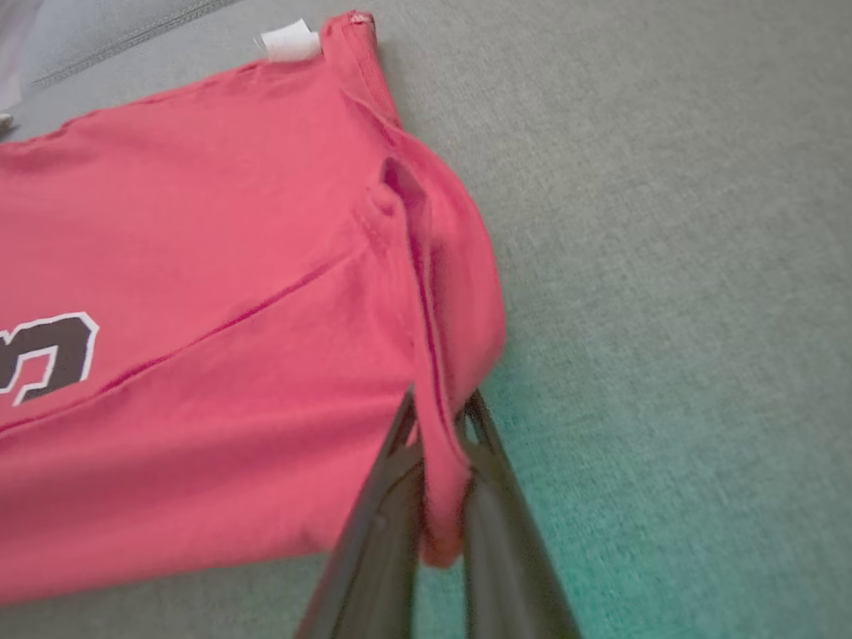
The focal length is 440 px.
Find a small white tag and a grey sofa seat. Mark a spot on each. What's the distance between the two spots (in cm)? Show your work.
Small white tag: at (290, 43), depth ≈ 20.8 cm
Grey sofa seat: at (756, 266), depth ≈ 13.4 cm
Difference across the image ≈ 21.0 cm
Depth difference = 20.8 - 13.4 = 7.4 cm
Total distance = sqrt(difference across the image^2 + depth difference^2) = sqrt(21.0^2 + 7.4^2) = 22.3 cm
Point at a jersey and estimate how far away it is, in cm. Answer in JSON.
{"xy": [178, 223], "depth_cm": 17.5}
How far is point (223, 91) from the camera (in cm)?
21.1
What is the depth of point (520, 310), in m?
0.14
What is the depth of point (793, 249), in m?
0.13
